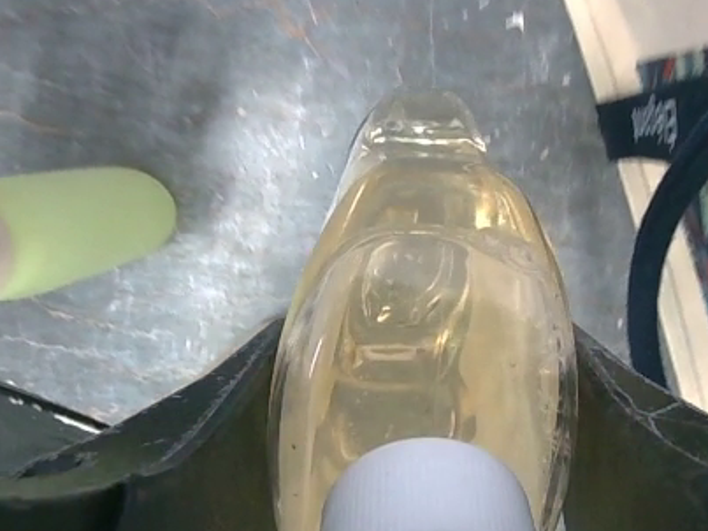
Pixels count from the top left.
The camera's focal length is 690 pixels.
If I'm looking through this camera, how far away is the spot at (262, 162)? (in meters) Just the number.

0.444

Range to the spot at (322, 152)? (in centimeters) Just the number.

43.6

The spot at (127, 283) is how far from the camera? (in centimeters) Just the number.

47.6

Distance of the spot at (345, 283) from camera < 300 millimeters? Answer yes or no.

Yes.

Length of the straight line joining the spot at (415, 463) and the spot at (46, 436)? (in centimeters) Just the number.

47.6

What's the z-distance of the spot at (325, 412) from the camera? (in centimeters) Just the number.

12.3

